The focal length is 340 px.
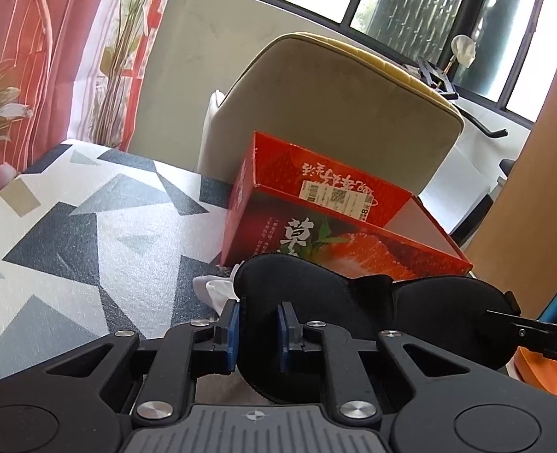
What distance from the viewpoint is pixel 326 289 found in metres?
0.19

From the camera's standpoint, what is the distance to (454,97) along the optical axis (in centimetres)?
115.5

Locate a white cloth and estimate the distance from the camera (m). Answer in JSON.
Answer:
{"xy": [212, 289], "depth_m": 0.282}

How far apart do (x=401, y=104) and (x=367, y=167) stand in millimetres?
144

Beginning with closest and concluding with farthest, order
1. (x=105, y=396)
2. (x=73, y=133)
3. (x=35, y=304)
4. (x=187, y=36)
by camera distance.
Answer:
(x=105, y=396), (x=35, y=304), (x=73, y=133), (x=187, y=36)

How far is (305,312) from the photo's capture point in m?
0.17

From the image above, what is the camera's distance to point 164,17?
1402 mm

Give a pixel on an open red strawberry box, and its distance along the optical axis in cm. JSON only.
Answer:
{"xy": [337, 229], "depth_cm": 36.8}

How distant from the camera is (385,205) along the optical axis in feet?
1.99

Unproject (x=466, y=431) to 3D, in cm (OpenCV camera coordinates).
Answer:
(3.6, 3.8, 4.9)

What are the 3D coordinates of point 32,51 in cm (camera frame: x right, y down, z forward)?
(-32.3, -23.5, 32.6)

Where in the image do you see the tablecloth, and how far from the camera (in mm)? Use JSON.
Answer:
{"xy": [55, 248], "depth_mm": 325}

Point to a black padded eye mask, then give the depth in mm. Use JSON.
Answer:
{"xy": [309, 299], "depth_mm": 176}

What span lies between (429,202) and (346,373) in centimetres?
147.4

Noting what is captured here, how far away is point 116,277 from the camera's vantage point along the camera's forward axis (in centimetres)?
33.5

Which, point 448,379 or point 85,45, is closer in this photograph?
point 448,379

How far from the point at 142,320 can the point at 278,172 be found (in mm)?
345

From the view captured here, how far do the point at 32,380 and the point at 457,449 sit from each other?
88 millimetres

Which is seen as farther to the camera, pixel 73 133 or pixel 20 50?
pixel 73 133

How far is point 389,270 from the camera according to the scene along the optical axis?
1.306ft

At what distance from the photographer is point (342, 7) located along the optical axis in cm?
167.4
